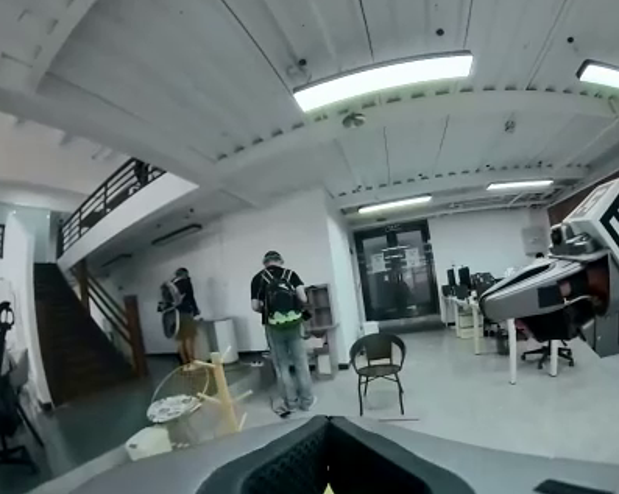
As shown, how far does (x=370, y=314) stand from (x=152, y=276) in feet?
16.509

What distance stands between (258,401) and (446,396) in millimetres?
2106

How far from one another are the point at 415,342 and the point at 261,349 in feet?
9.135

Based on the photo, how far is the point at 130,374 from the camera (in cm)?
276.8

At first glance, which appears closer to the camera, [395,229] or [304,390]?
[304,390]

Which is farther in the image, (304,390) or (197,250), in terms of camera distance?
(197,250)

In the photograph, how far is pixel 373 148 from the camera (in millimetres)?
2974

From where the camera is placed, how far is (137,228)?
3486 mm

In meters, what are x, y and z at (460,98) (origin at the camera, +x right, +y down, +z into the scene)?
(1.440, -1.550, 1.985)

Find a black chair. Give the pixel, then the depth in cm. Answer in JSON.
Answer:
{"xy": [376, 366], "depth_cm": 203.5}

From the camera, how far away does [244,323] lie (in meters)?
3.752

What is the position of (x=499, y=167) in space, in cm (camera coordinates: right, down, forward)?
(323.0, -154.8, 341.9)

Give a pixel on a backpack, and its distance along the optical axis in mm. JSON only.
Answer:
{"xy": [282, 323], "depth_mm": 2187}

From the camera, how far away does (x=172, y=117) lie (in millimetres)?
1958

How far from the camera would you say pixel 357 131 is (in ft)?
7.889

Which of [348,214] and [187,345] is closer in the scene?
[187,345]

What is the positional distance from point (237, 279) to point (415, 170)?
3409 millimetres

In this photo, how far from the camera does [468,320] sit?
3.549 m

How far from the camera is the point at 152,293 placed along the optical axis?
4542 mm
